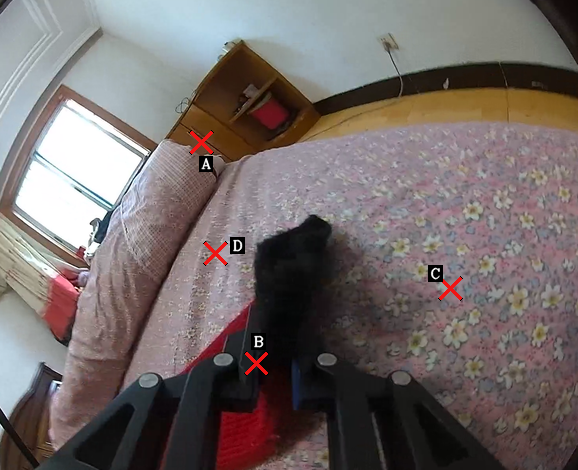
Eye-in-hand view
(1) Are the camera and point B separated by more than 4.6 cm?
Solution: yep
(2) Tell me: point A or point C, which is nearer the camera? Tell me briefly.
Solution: Point C, it seems.
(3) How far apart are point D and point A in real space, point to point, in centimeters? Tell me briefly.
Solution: Around 184.4 cm, point to point.
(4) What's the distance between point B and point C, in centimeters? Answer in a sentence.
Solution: The distance is about 9.3 cm.
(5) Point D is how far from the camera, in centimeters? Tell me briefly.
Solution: 29.7 cm.
